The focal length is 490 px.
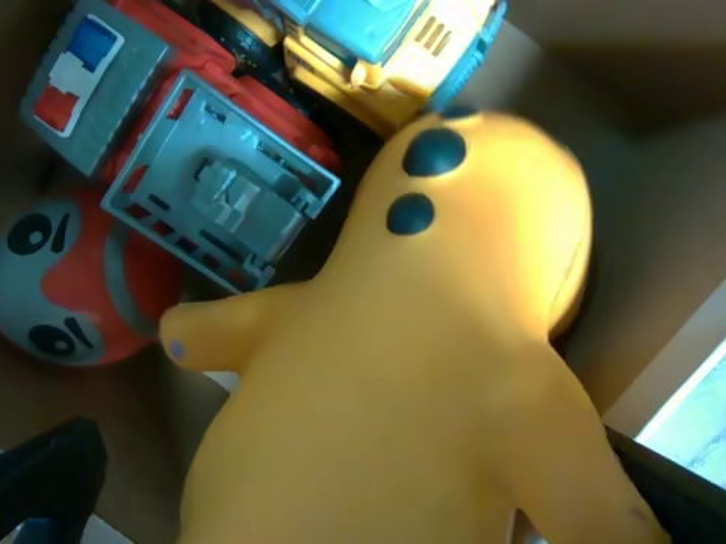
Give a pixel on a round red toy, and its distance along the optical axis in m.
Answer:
[67, 287], 0.135 m

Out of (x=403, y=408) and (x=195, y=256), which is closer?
(x=403, y=408)

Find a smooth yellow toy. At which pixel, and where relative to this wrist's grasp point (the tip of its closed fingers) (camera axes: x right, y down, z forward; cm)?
(446,348), offset (2.3, -2.0, -0.6)

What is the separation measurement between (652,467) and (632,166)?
0.464ft

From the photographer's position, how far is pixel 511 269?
97 mm

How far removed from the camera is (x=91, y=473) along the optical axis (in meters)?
0.09

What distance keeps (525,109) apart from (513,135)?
0.08 meters

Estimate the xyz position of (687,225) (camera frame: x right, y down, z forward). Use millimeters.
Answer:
(85, -12, 134)

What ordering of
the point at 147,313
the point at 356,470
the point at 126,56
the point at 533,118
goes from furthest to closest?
the point at 533,118 → the point at 147,313 → the point at 126,56 → the point at 356,470

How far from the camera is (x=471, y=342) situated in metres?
0.09

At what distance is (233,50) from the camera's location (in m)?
0.14

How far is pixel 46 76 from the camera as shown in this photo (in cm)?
12.3

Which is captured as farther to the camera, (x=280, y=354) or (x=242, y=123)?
(x=242, y=123)

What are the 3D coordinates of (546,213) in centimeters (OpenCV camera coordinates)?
(3.8, -1.2, 10.6)

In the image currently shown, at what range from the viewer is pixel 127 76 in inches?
4.73

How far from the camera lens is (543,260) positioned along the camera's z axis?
0.10 metres

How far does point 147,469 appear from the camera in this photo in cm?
14.6

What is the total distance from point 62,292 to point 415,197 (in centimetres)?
10.4

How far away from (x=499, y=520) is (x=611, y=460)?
20 millimetres
